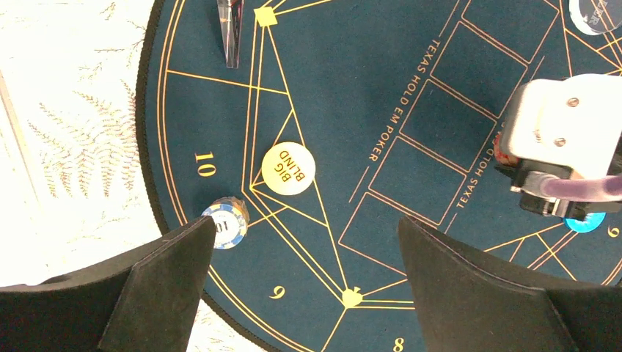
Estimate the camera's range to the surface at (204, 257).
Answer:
It's roughly 13.3 centimeters from the lens.
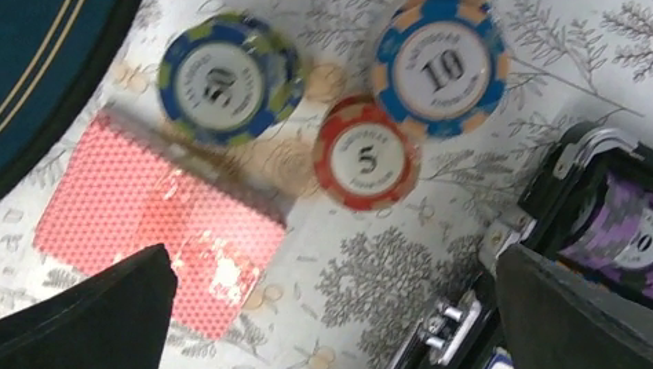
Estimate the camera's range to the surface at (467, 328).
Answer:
It's roughly 24.5 centimeters from the lens.
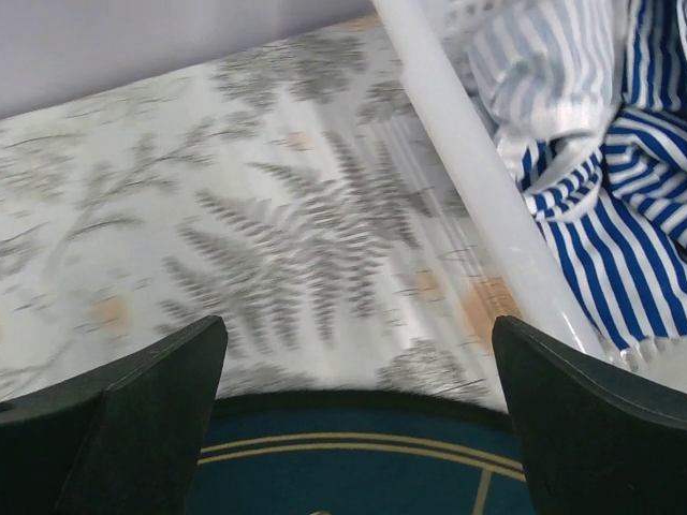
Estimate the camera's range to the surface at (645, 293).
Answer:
It's roughly 21.2 centimeters from the lens.
